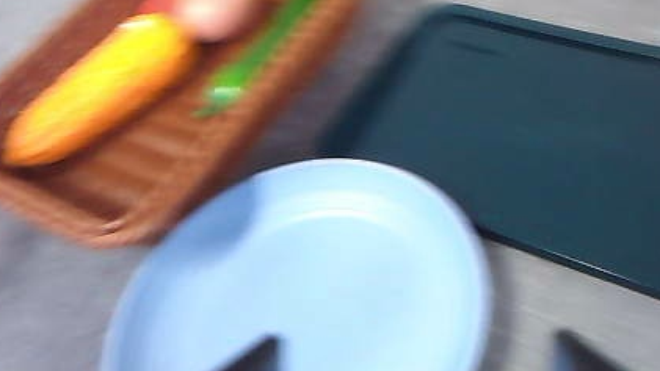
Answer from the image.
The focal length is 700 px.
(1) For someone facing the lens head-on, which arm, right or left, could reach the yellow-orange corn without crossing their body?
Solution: Right.
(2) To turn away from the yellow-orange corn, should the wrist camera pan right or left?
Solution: Right.
